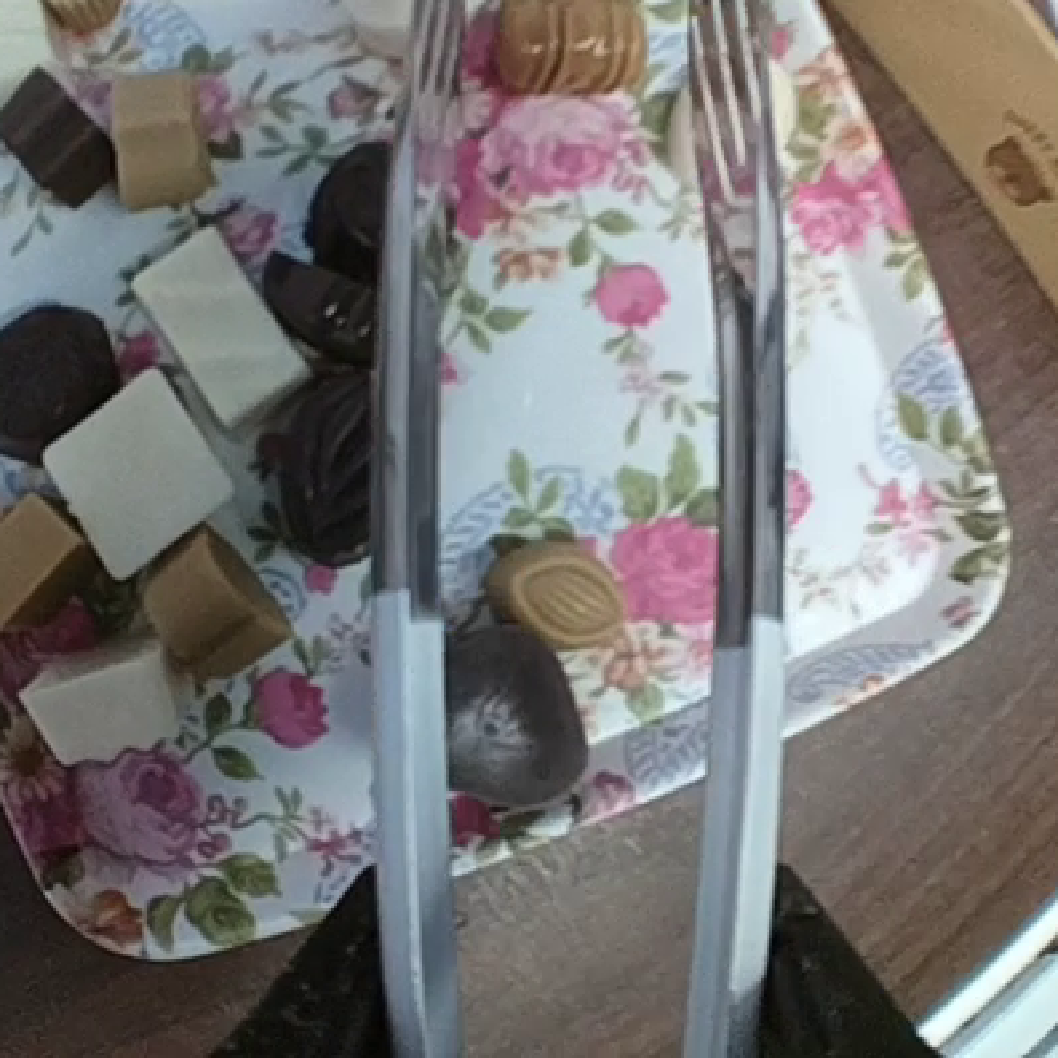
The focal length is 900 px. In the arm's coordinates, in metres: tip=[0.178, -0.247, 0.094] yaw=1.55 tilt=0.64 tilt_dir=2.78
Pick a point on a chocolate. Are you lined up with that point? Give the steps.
Chocolate: at (41, 375)
Where the gripper would land if it went straight down: (495, 804)
Error right in the image ≈ -0.084 m
Error up in the image ≈ 0.072 m
Image right, in the arm's axes = (cos(yaw), sin(yaw)) = (cos(1.55), sin(1.55)) = (0.021, 1.000)
Image up, in the arm's axes = (-sin(yaw), cos(yaw)) = (-1.000, 0.021)
Move = error right * image right + error up * image up = -0.084 * (0.021, 1.000) + 0.072 * (-1.000, 0.021) = (-0.074, -0.082) m
Goal = tip + move = (0.178, -0.247) + (-0.074, -0.082) = (0.104, -0.329) m
Length of the move = sqrt((-0.074)^2 + (-0.082)^2) = 0.110 m
Lined up (within 0.02 m)? 0.110 >= 0.02, so no
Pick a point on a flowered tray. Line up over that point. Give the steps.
Flowered tray: at (207, 842)
Where the gripper would land if it went straight down: (495, 804)
Error right in the image ≈ -0.054 m
Error up in the image ≈ -0.013 m
Image right, in the arm's axes = (cos(yaw), sin(yaw)) = (cos(1.55), sin(1.55)) = (0.021, 1.000)
Image up, in the arm's axes = (-sin(yaw), cos(yaw)) = (-1.000, 0.021)
Move = error right * image right + error up * image up = -0.054 * (0.021, 1.000) + (-0.013) * (-1.000, 0.021) = (0.012, -0.054) m
Goal = tip + move = (0.178, -0.247) + (0.012, -0.054) = (0.190, -0.301) m
Length of the move = sqrt(0.012^2 + (-0.054)^2) = 0.055 m
Already lined up (within 0.02 m)? 0.055 >= 0.02, so no
